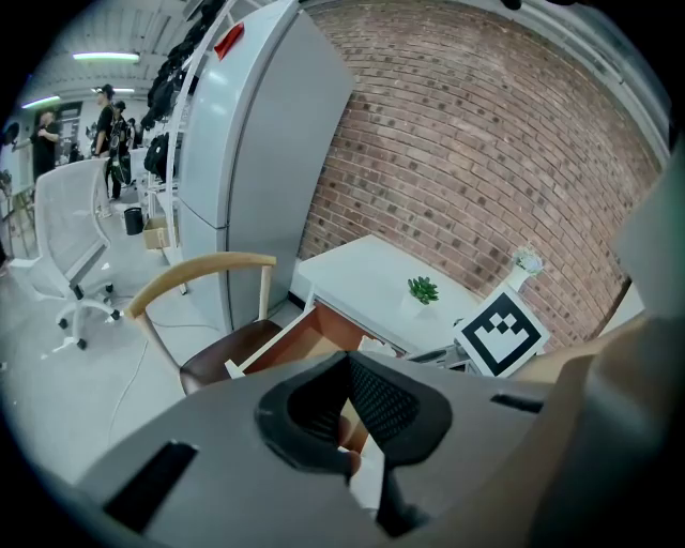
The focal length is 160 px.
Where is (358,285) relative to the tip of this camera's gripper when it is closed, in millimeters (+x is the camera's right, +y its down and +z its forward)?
(24, -25, 276)

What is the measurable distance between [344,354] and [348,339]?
0.405 meters

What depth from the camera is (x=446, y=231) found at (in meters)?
0.713

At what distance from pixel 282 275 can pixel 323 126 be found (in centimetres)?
89.7

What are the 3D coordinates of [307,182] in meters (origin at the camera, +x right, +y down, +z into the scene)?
(-0.193, -0.479, 0.773)

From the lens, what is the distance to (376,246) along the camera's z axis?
0.708 metres

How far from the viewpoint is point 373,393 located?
0.248 feet

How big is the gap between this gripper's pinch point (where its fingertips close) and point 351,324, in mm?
349

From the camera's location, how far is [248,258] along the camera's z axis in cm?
41.1

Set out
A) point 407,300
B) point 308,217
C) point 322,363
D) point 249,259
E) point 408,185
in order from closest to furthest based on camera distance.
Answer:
point 322,363 < point 407,300 < point 249,259 < point 408,185 < point 308,217

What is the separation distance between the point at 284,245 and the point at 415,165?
822 millimetres

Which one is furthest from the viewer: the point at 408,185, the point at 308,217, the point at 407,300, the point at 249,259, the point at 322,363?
the point at 308,217

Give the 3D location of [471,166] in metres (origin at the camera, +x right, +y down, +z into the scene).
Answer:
(0.597, -0.505, 0.561)

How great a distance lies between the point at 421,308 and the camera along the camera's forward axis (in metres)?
0.325

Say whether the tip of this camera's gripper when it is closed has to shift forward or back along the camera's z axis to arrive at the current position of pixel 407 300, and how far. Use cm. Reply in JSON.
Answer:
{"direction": "forward", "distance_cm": 23.4}

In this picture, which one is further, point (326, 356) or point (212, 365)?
point (212, 365)

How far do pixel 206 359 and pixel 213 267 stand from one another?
28.1cm

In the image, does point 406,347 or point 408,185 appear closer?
point 406,347

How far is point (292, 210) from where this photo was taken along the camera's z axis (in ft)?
2.610

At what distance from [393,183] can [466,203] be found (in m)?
0.373

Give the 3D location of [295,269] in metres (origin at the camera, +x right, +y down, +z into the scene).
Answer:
(-0.355, -0.032, 1.152)

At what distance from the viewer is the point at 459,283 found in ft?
2.483

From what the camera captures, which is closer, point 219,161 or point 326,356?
point 326,356

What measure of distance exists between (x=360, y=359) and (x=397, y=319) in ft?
0.850

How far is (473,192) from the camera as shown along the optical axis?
0.599 m

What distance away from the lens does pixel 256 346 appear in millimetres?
464

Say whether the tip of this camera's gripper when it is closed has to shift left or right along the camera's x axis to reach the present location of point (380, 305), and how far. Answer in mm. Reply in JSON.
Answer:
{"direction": "right", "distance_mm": 72}
